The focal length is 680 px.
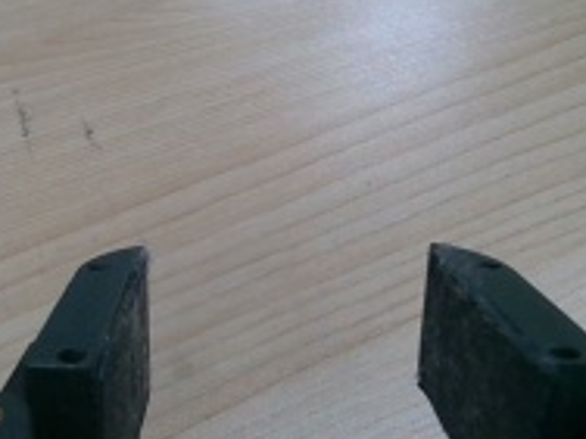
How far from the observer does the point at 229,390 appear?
0.165 metres

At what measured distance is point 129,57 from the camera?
0.848ft

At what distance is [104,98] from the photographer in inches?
9.57

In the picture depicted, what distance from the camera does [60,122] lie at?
23.4 cm

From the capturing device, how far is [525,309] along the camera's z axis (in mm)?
86

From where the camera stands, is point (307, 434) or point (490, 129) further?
point (490, 129)

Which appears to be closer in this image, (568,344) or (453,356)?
(568,344)

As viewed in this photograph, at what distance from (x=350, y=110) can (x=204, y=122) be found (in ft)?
0.163

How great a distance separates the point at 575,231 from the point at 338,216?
0.065 metres

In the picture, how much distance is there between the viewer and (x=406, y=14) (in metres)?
0.270

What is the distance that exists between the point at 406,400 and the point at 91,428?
0.106m

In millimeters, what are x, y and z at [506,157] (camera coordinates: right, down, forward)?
(65, -19, 218)

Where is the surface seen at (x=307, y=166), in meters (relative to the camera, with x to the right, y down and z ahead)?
(0.004, -0.016, 0.217)

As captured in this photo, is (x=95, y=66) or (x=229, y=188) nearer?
(x=229, y=188)

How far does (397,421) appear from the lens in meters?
0.160

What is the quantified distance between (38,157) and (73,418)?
170 millimetres

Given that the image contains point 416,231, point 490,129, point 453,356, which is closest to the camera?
point 453,356

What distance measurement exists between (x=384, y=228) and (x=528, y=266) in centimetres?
3.9

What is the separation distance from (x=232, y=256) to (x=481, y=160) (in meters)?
0.083

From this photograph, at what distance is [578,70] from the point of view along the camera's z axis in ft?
0.803

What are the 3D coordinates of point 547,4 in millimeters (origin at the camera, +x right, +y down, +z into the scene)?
(94, -80, 271)

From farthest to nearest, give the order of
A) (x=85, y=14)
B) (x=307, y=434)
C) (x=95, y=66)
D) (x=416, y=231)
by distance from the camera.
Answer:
(x=85, y=14)
(x=95, y=66)
(x=416, y=231)
(x=307, y=434)

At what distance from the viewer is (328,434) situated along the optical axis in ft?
0.517
